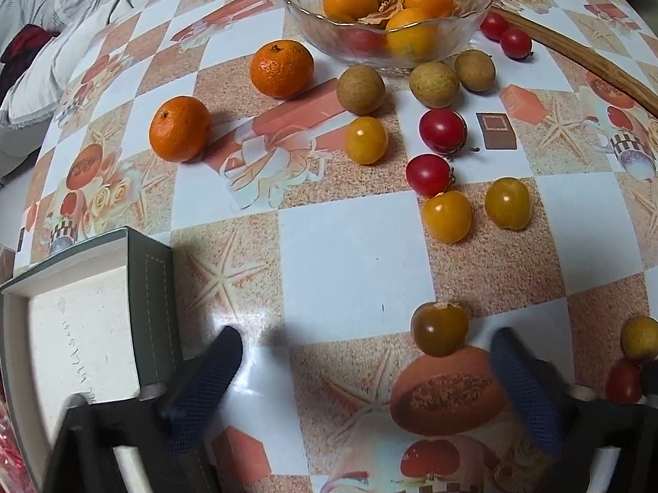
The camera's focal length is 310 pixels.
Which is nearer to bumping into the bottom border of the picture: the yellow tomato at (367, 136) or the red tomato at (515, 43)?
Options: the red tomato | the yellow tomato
the yellow tomato
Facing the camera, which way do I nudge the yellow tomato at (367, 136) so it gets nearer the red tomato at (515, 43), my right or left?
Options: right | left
left
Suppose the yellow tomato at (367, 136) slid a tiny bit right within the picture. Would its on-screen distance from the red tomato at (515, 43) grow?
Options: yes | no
no
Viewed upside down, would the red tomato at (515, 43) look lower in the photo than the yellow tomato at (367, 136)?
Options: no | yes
yes
